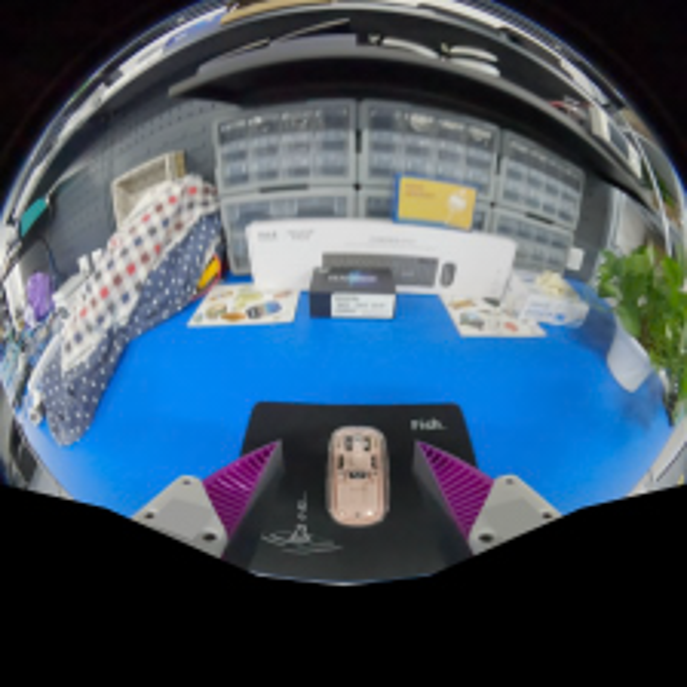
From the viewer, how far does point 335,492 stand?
22.3cm

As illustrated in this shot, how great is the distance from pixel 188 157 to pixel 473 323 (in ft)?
2.725

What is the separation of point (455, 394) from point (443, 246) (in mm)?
286

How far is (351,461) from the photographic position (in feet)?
0.810

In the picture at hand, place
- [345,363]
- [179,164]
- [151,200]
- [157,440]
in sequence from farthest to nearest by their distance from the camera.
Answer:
[179,164] > [151,200] > [345,363] > [157,440]

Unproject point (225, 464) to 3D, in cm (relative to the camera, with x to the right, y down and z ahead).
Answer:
(-13.3, 13.6, 25.7)

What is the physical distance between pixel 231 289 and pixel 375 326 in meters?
0.327

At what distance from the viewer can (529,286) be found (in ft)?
1.474

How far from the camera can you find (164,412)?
11.93 inches

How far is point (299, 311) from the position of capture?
483 mm

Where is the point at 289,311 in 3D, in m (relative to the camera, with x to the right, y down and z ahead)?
(-0.098, -0.057, 0.479)

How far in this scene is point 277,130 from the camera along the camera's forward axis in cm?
37.7

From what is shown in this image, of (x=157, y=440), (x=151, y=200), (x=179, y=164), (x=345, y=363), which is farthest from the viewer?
(x=179, y=164)

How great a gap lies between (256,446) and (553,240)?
763mm

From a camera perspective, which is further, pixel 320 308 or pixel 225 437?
pixel 320 308

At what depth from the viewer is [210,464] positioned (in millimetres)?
254

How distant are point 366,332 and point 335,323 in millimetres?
56

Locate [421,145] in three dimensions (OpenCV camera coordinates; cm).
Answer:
(14.8, -37.6, 39.3)

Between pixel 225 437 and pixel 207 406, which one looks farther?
pixel 207 406

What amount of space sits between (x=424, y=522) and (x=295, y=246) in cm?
47.6

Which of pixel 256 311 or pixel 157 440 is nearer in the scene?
pixel 157 440

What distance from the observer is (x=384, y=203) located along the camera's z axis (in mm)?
477

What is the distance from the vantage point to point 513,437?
0.906 ft
